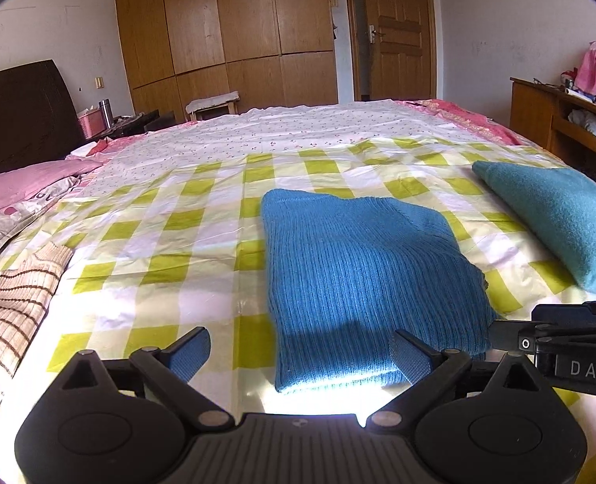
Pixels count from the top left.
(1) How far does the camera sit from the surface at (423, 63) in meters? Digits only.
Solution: 2.453
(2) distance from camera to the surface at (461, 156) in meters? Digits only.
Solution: 0.532
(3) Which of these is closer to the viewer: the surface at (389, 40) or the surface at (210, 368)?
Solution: surface at (210, 368)
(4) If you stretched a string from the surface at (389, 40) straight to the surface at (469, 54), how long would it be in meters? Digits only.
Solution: 0.772
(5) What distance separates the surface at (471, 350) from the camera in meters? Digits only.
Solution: 0.165
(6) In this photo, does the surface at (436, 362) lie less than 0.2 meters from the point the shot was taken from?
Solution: Yes
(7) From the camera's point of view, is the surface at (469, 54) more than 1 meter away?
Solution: Yes
